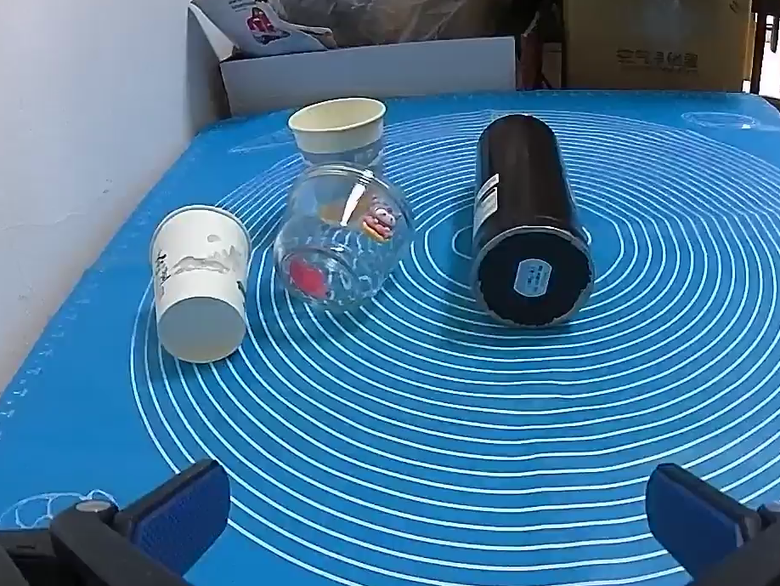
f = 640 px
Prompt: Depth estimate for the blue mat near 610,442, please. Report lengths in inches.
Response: 11.5 in

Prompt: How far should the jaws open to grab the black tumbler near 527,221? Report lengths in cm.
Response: 5.9 cm

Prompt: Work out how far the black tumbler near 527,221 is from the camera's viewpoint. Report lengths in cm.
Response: 33.5 cm

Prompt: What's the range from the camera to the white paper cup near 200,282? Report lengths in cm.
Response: 33.6 cm

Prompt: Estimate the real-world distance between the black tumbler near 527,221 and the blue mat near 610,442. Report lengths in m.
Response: 0.124 m

